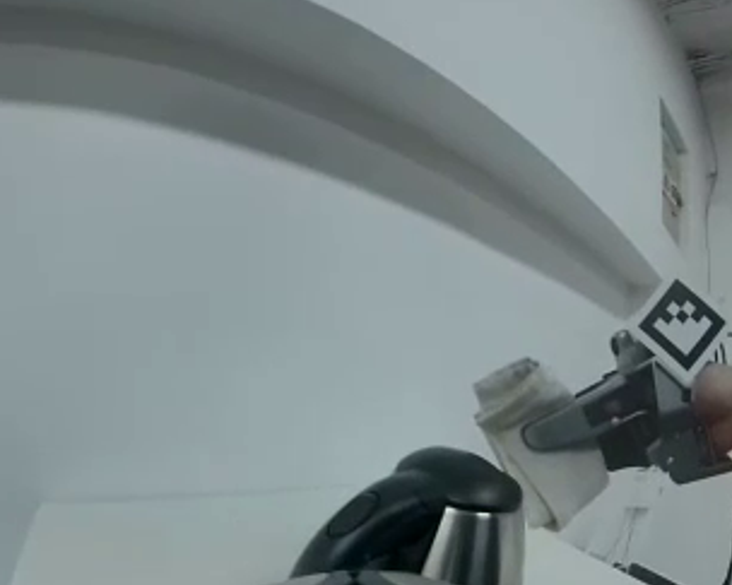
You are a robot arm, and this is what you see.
What's the depth to pixel 607,304 in mm?
1187
Is distance camera to the kettle near 424,526 smaller than 90 mm? Answer yes or no.
no
If I drew a straight line from the kettle near 424,526 to pixel 670,408, how long would it be in mm?
210
